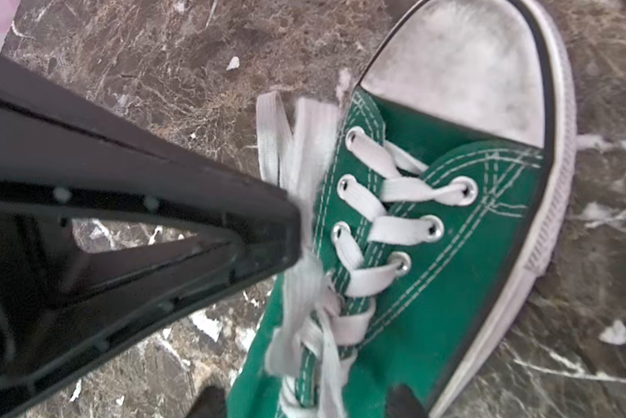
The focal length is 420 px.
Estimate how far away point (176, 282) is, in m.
0.09
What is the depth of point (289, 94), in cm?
24.3
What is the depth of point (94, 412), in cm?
26.7
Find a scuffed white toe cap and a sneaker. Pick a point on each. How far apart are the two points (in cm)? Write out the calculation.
Scuffed white toe cap: pixel (453, 67), depth ≈ 15.2 cm
Sneaker: pixel (432, 194), depth ≈ 14.3 cm
Gap across the image ≈ 4.4 cm
Depth gap = 15.2 - 14.3 = 0.9 cm
Total distance = √(gap across the image² + depth gap²) = √(4.4² + 0.9²) = 4.5 cm
